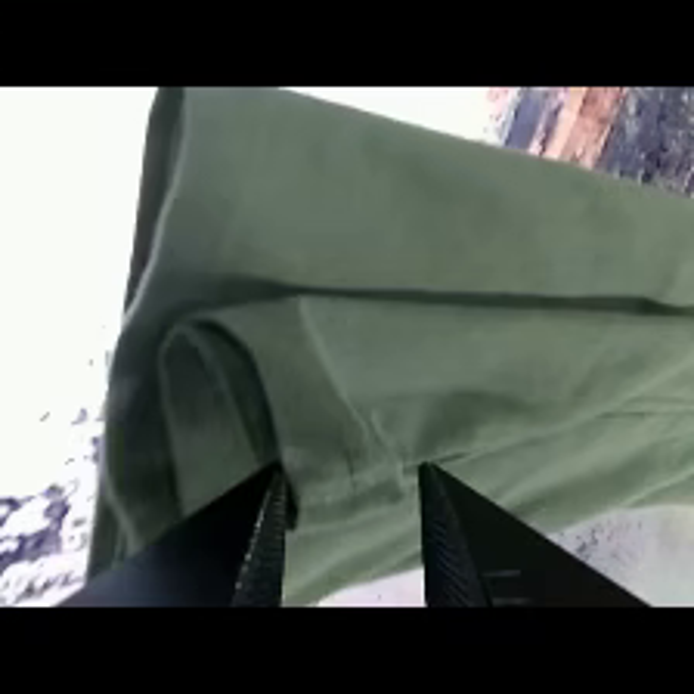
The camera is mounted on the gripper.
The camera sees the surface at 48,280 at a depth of 15.4 centimetres.
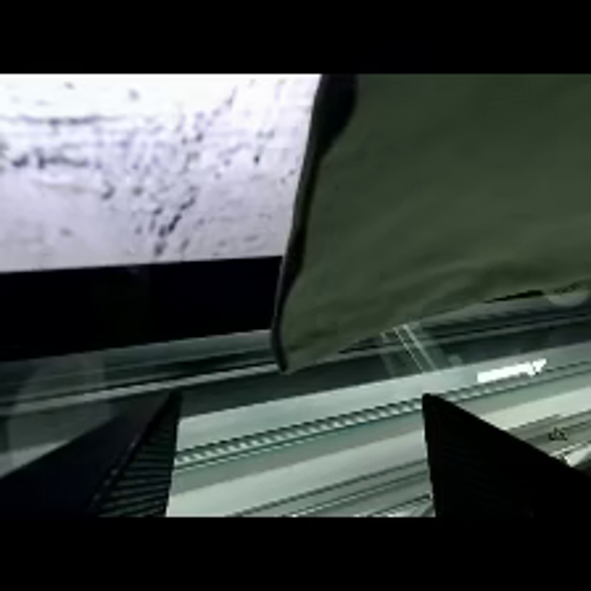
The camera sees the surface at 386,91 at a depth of 18.0 centimetres.
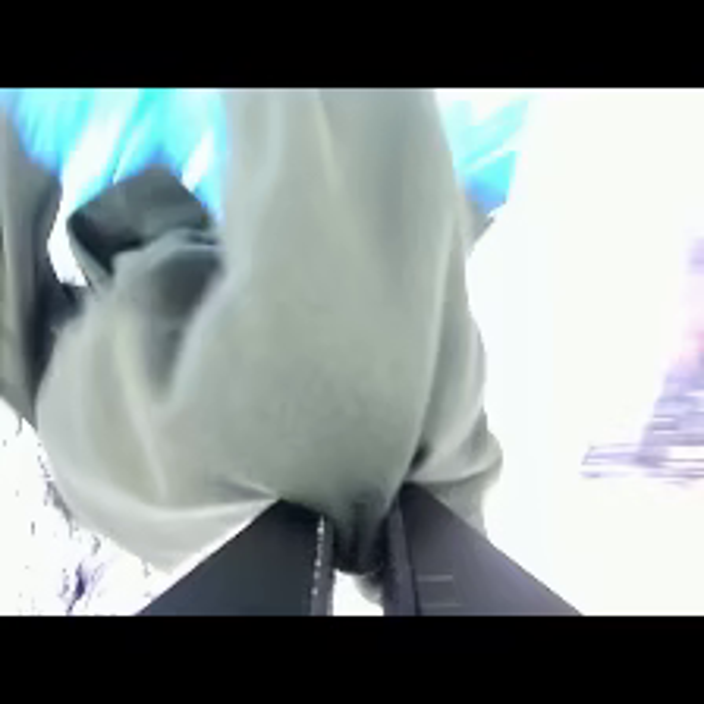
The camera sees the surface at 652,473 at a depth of 41.1 centimetres.
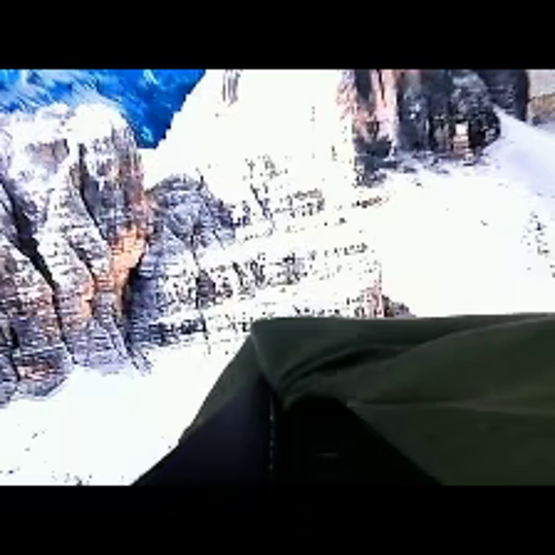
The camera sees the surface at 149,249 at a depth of 42.3 centimetres.
